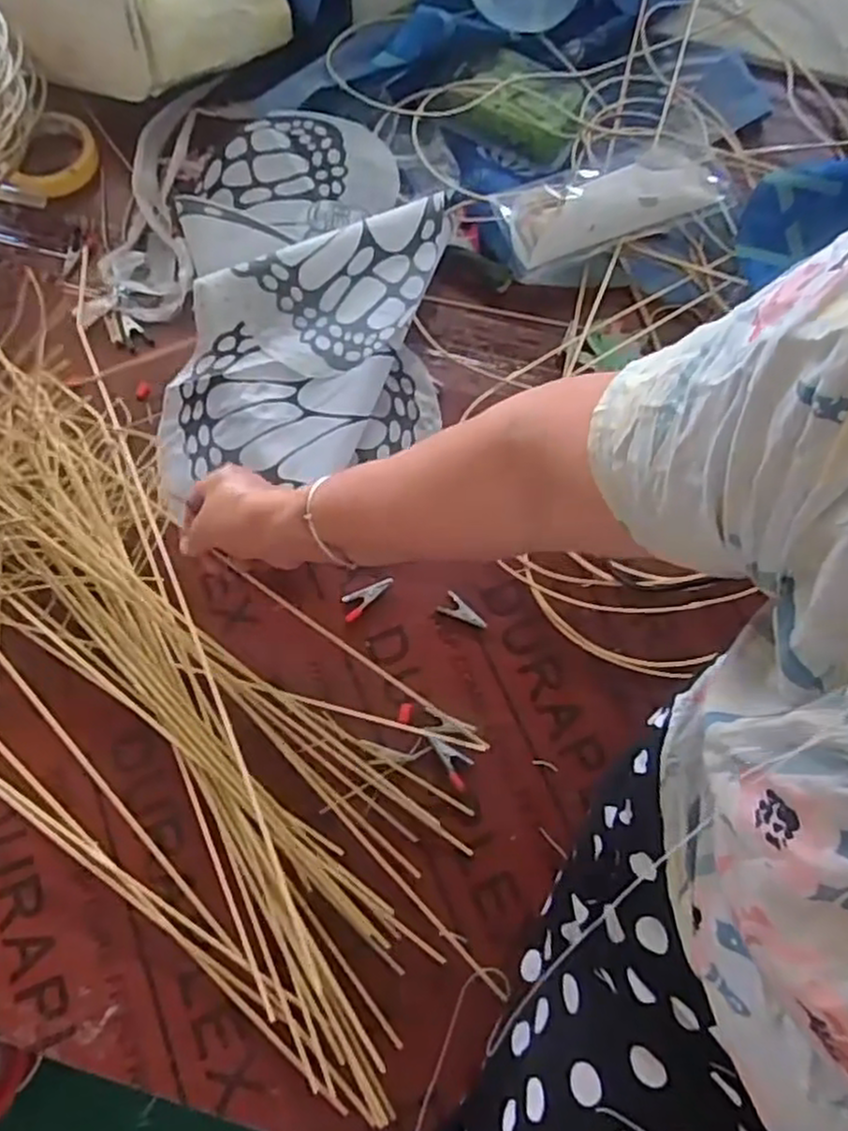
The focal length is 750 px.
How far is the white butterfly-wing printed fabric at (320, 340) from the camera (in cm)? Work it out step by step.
Edge pixels: (302, 111), (302, 484)
Actual span ≈ 33.7 cm
Span in pixels = 484 - 111 = 373 px
Depth = focal length * actual span / span in pixels = 750 * 33.7 / 373 = 67.8 cm
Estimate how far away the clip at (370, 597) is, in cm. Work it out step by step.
Edge pixels: (342, 603), (393, 580)
Actual span ≈ 4.6 cm
Span in pixels = sqrt((393 - 342)^2 + (603 - 580)^2) = 56 px
Depth = focal length * actual span / span in pixels = 750 * 4.6 / 56 = 61.6 cm
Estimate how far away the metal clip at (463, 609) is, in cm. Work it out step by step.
Edge pixels: (446, 600), (486, 627)
Actual span ≈ 3.9 cm
Span in pixels = sqrt((486 - 446)^2 + (627 - 600)^2) = 48 px
Depth = focal length * actual span / span in pixels = 750 * 3.9 / 48 = 60.9 cm
